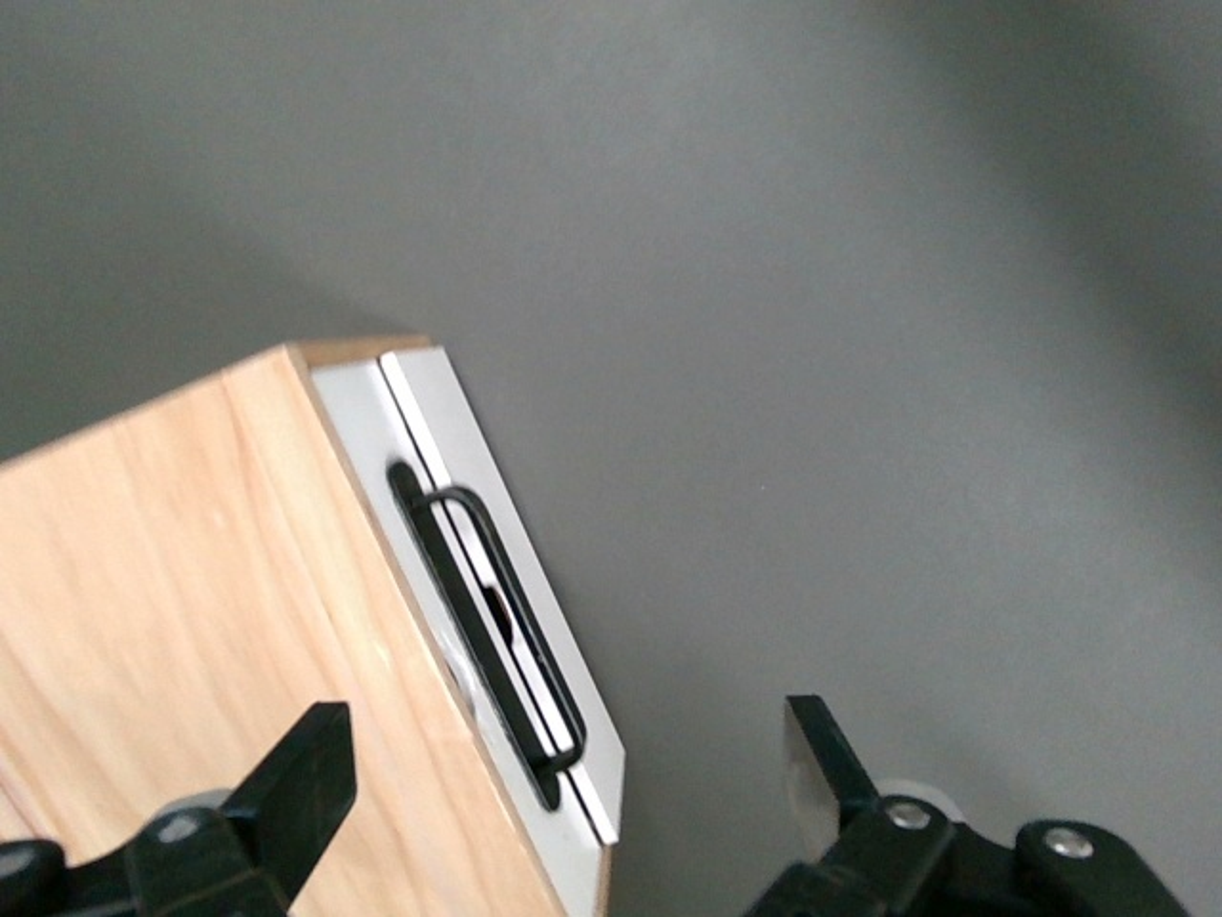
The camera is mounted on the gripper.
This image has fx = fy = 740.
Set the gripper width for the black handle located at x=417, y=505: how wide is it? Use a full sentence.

The width across the black handle located at x=417, y=505 works out to 0.036 m.

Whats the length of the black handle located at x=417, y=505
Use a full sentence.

The maximum extent of the black handle located at x=417, y=505 is roughly 0.167 m.

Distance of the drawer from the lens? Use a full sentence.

The distance between the camera and the drawer comes out to 0.415 m.

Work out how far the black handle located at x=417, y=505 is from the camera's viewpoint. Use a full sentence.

The distance between the lens and the black handle located at x=417, y=505 is 0.368 m.

